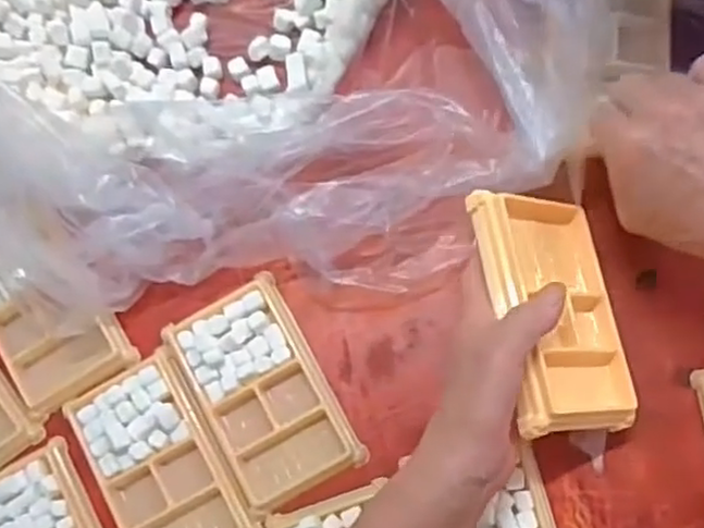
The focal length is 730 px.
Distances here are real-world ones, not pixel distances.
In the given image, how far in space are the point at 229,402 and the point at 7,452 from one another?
0.484 ft

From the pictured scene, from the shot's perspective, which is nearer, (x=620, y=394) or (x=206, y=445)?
(x=620, y=394)

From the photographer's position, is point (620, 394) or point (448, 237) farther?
point (448, 237)

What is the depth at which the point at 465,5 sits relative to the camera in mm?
472

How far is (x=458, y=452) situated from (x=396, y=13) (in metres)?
0.299

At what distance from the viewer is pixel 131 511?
44.9 centimetres

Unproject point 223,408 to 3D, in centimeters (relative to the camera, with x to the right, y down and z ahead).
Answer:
(-8.0, 9.4, 45.7)

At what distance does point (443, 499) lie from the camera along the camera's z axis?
328mm

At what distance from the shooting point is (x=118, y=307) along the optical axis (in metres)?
0.489

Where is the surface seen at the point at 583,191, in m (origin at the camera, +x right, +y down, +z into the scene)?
(0.141, -0.040, 0.445)

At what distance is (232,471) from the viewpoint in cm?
44.2

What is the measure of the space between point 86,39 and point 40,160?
0.405ft

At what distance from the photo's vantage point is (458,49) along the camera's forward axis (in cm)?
50.9

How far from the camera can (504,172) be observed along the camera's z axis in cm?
43.0

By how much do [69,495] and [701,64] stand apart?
449 millimetres

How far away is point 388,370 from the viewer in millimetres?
456

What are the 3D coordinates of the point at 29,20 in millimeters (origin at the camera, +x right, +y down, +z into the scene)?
(-214, -156, 552)

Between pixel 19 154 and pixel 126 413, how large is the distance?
6.36 inches

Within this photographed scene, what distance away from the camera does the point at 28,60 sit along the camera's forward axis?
544mm

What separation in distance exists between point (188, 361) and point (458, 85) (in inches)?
9.98
